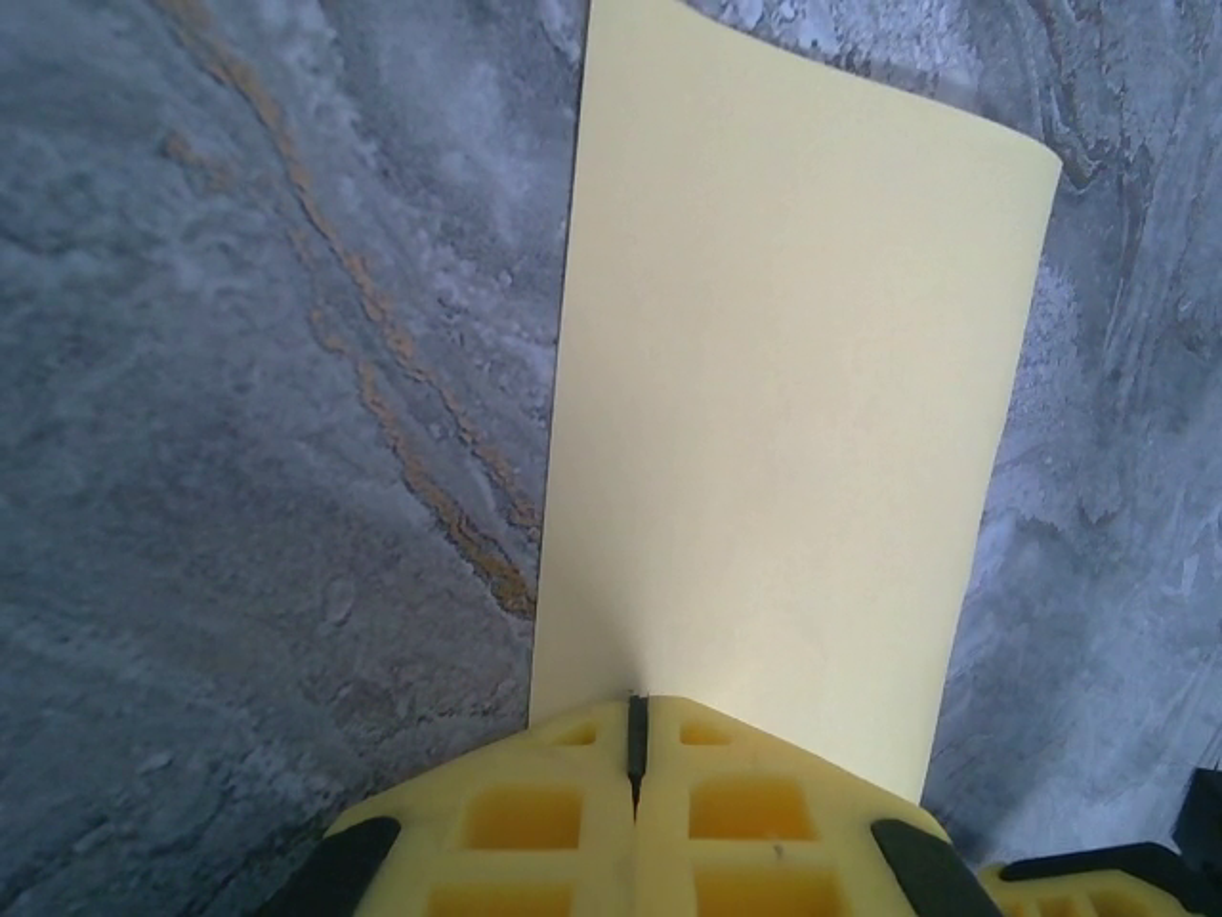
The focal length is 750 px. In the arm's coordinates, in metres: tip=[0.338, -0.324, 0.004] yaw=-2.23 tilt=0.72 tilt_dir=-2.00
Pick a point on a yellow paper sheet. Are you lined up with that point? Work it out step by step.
Yellow paper sheet: at (804, 243)
Spot straight below the gripper: (623, 736)
Offset right in the image ≈ 0.030 m
Offset up in the image ≈ 0.059 m
Image right, in the arm's axes = (cos(yaw), sin(yaw)) = (cos(-2.23), sin(-2.23)) = (-0.612, -0.790)
Image up, in the arm's axes = (-sin(yaw), cos(yaw)) = (0.790, -0.612)
Move = offset right × image right + offset up × image up = 0.030 × (-0.612, -0.790) + 0.059 × (0.790, -0.612) = (0.028, -0.060) m
New position = tip + move = (0.338, -0.324) + (0.028, -0.060) = (0.366, -0.384) m
Distance to move = √(0.028² + (-0.060)²) = 0.066 m
Lined up (within 0.02 m)? 0.066 ≥ 0.02, so no
